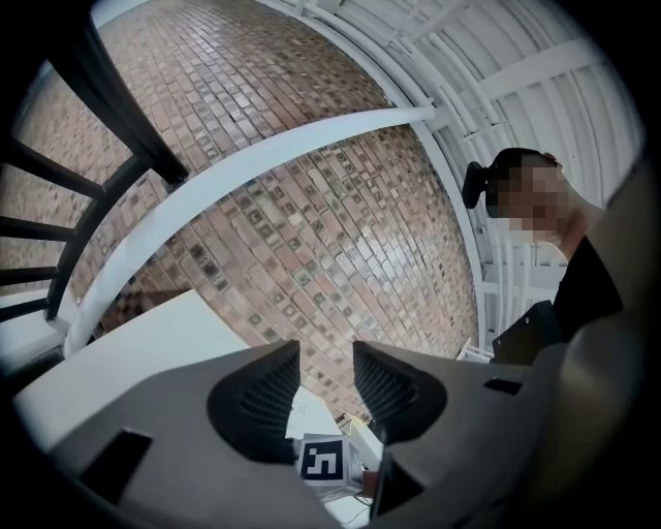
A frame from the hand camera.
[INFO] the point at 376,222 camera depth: 0.80 m
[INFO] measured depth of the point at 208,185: 0.35 m
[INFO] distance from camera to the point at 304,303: 0.66 m
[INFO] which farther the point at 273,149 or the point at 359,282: The point at 359,282
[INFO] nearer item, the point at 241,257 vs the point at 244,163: The point at 244,163
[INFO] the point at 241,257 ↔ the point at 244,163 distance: 0.34 m
